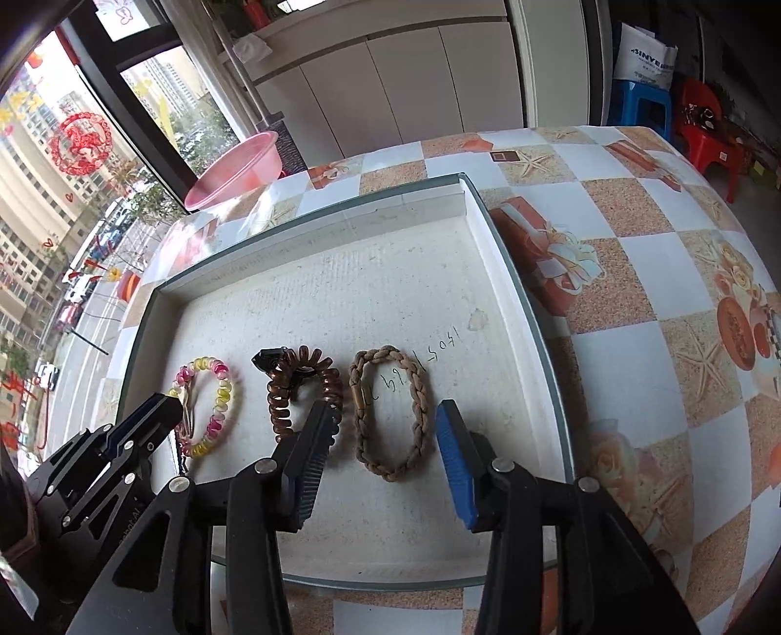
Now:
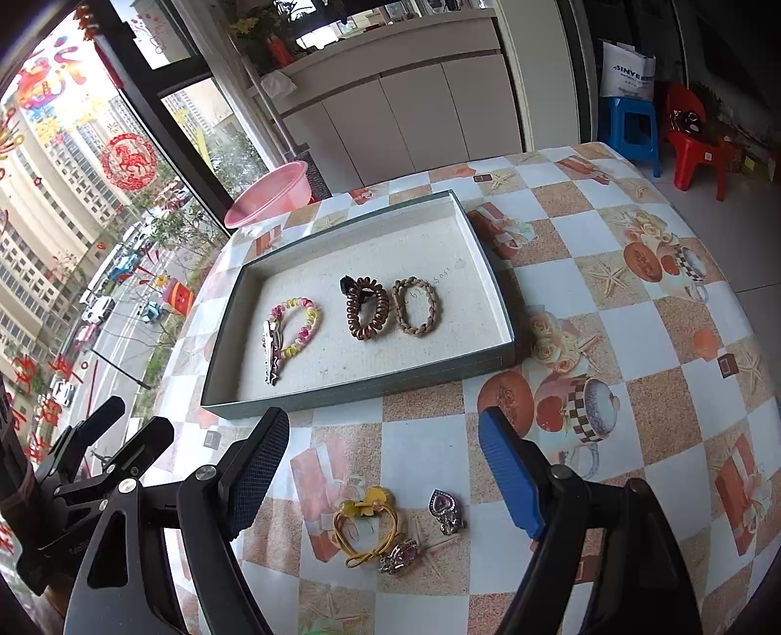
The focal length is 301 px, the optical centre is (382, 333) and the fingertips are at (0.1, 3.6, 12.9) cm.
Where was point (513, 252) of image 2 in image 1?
[569, 300]
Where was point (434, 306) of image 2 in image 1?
[422, 421]
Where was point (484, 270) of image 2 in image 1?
[527, 338]
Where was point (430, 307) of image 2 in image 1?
[416, 424]
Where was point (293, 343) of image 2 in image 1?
[202, 438]
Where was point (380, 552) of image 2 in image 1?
out of view
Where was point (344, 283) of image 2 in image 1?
[263, 360]
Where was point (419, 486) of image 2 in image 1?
out of view
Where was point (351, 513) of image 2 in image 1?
out of view
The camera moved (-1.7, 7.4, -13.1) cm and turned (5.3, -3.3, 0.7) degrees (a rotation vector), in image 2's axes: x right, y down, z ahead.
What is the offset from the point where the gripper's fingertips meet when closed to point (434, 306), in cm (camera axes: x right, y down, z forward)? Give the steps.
In image 1: (422, 421)
Lens distortion: small
Corrected for the turn = (422, 421) rotated by (-5.3, 3.3, -0.7) degrees = (443, 453)
Parallax in y = 453 − 306 = 147 px
Pixels from centre = 453 − 333 = 120 px
Depth = (focal length × move down − pixels from centre × move ahead) ÷ parallax = (301 × 7.4 − 120 × (-13.1)) ÷ 147 = (2227.4 − (-1572)) ÷ 147 = 3799.4 ÷ 147 = 25.8 cm
Right of the camera = (x − centre x) × depth ÷ focal length = (434 − 382) × 25.8 ÷ 301 = 4.5 cm
Down from the camera = (y − centre y) × depth ÷ focal length = (306 − 333) × 25.8 ÷ 301 = -2.3 cm
From the fingertips = (right, down, depth) − fingertips = (4.5, -2.3, 25.8) − (0.1, 3.6, 12.9) = (4.4, -5.9, 12.9) cm
Between the fingers? no
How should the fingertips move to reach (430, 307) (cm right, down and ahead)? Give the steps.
In image 1: (416, 424)
Lens distortion: small
Corrected for the turn = (416, 424) rotated by (-5.3, 3.3, -0.7) degrees = (436, 456)
Parallax in y = 456 − 307 = 149 px
Pixels from centre = 456 − 333 = 123 px
Depth = (focal length × move down − pixels from centre × move ahead) ÷ parallax = (301 × 7.4 − 123 × (-13.1)) ÷ 149 = (2227.4 − (-1611.3)) ÷ 149 = 3838.7 ÷ 149 = 25.8 cm
Right of the camera = (x − centre x) × depth ÷ focal length = (430 − 382) × 25.8 ÷ 301 = 4.1 cm
Down from the camera = (y − centre y) × depth ÷ focal length = (307 − 333) × 25.8 ÷ 301 = -2.2 cm
From the fingertips = (right, down, depth) − fingertips = (4.1, -2.2, 25.8) − (0.1, 3.6, 12.9) = (4.0, -5.8, 12.9) cm
Between the fingers? no
